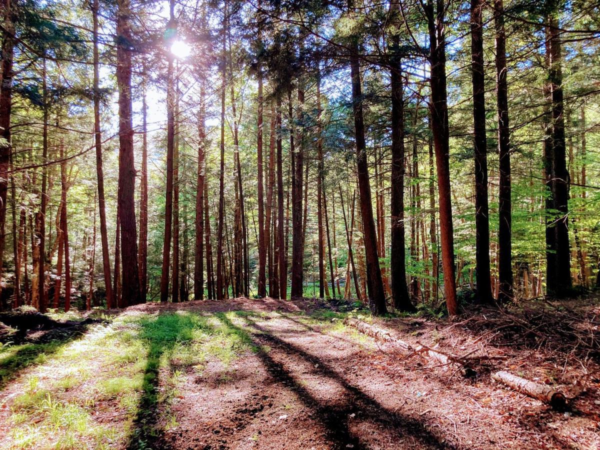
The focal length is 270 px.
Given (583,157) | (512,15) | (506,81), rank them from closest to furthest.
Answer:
(512,15)
(506,81)
(583,157)

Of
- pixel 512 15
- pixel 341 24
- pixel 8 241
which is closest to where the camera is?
pixel 512 15

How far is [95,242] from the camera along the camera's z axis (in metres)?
18.7

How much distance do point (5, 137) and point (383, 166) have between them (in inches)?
598

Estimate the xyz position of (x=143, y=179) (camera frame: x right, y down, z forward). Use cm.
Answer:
(-917, -268, 1586)

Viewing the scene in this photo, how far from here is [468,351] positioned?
4016 mm

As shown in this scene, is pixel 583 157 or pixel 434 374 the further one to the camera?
pixel 583 157

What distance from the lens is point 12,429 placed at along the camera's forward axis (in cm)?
248

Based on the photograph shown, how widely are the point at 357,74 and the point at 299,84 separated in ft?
6.30

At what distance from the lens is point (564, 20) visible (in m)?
5.94

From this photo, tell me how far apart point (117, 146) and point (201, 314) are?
6.90m

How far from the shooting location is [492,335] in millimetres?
4145

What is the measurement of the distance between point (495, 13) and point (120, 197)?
10.6m

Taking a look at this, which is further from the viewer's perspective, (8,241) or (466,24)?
(8,241)

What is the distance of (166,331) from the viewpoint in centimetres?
598

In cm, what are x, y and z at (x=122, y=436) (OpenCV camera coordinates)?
(-166, 198, 254)

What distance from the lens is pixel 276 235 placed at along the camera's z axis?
18.6 m

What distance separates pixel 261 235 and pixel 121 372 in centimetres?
945

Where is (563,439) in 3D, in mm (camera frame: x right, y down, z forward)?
(2172, 1771, 2236)

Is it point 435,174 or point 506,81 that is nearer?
point 506,81

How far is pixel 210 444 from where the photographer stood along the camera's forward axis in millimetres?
2512

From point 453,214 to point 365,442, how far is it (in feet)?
32.5

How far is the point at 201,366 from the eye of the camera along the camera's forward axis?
169 inches
